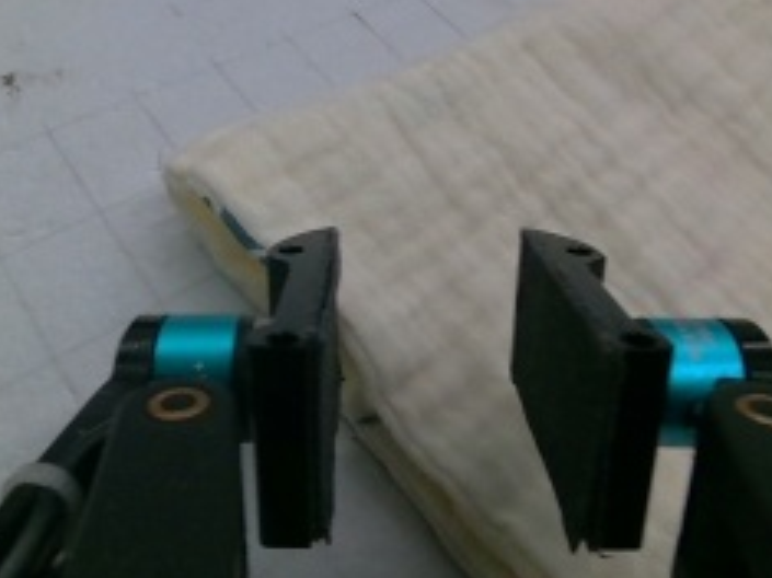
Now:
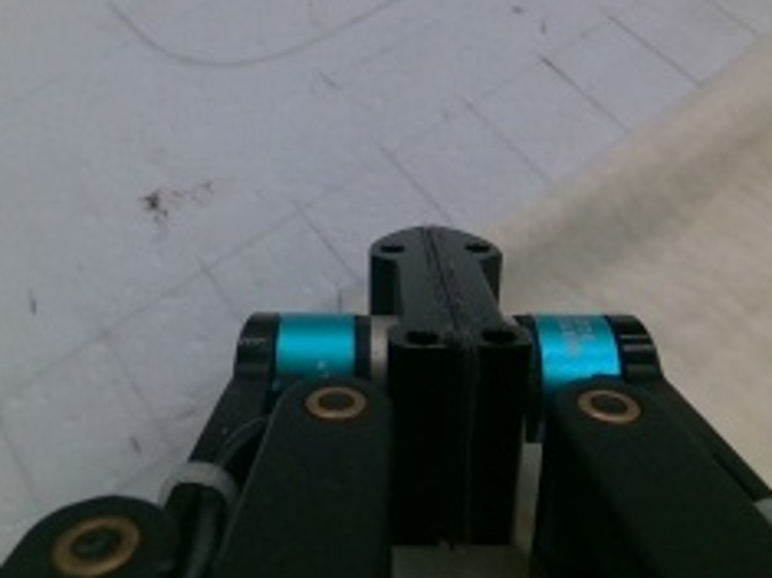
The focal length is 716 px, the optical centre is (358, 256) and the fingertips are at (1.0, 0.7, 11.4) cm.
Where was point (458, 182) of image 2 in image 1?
[270, 89]
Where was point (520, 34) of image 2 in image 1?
out of view
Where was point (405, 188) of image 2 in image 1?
[226, 89]
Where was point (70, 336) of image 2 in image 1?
out of view
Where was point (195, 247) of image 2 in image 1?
[41, 115]
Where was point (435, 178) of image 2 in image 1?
[251, 85]
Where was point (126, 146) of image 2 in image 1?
out of view
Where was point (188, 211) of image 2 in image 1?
[39, 89]
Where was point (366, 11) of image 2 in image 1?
out of view
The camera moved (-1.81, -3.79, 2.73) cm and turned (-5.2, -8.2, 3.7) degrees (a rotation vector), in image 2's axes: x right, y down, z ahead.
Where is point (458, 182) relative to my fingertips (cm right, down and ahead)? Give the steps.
In image 1: (270, 89)
Lens distortion: small
With the camera's turn undone = (270, 89) rotated by (5.2, 8.2, -3.7) degrees = (359, 23)
Disparity in y = 23 − 182 = -159 px
Pixels from centre = 23 − 256 = -233 px
Depth = (focal length × move down − pixels from centre × move ahead) ÷ disparity = (716 × (-3.79) − (-233) × 2.73) ÷ (-159) = (-2713.64 − (-636.09)) ÷ (-159) = -2077.55 ÷ (-159) = 13.1 cm
Right of the camera = (x − centre x) × depth ÷ focal length = (458 − 358) × 13.1 ÷ 716 = 1.8 cm
Down from the camera = (y − centre y) × depth ÷ focal length = (182 − 256) × 13.1 ÷ 716 = -1.4 cm
From the fingertips = (right, down, depth) − fingertips = (1.8, -1.4, 13.1) − (1.0, 0.7, 11.4) = (0.8, -2.1, 1.7) cm
Would closing now pinch that exact spot? no
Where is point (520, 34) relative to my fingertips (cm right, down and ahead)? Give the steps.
In image 1: out of view, so can't triangulate
Depth by eye ≈ 14.9 cm
Right of the camera = (x − centre x) × depth ÷ focal length = (520 − 358) × 14.9 ÷ 716 = 3.4 cm
Down from the camera = (y − centre y) × depth ÷ focal length = (34 − 256) × 14.9 ÷ 716 = -4.6 cm
From the fingertips = (right, down, depth) − fingertips = (3.4, -4.6, 14.9) − (1.0, 0.7, 11.4) = (2.4, -5.3, 3.5) cm
Would closing now pinch that exact spot? no
